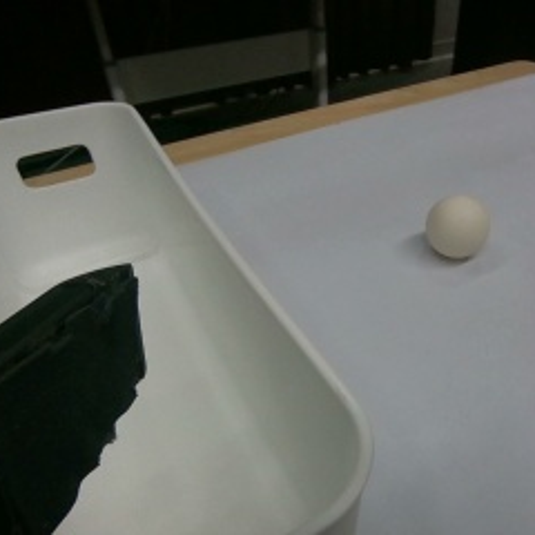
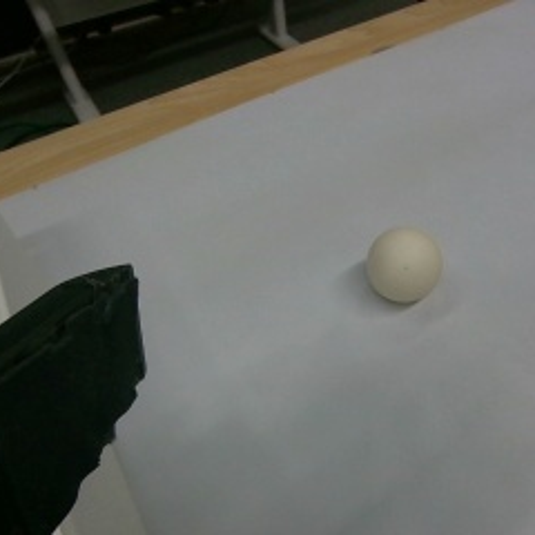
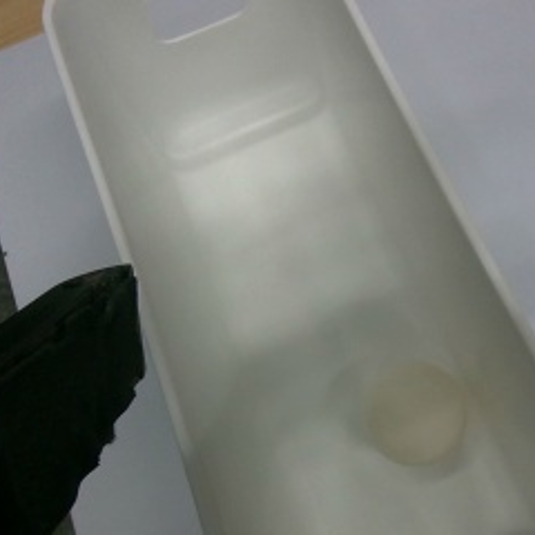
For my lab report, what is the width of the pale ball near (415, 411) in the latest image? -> 4.5 centimetres
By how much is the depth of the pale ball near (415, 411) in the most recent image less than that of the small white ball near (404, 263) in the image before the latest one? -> 3.3 centimetres
